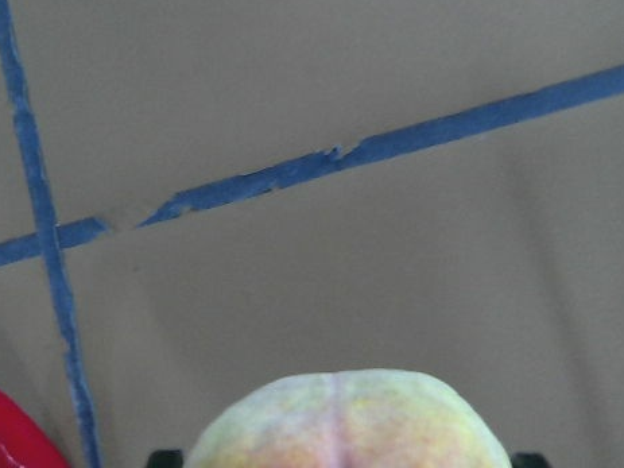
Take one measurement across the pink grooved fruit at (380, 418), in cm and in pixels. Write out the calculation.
Actual size ≈ 6.6 cm
Opposite edges: (217, 418), (480, 418)
Size in the image = 480 - 217 = 263 px
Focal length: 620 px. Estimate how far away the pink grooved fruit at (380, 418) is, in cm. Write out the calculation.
Depth = focal length * actual size / size in the image = 620 * 6.6 / 263 = 15.6 cm
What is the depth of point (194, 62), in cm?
26.4
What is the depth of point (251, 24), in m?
0.260
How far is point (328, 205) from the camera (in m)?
0.248
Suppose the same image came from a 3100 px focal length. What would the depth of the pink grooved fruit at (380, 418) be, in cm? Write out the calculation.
Depth = focal length * actual size / size in the image = 3100 * 6.6 / 263 = 77.8 cm
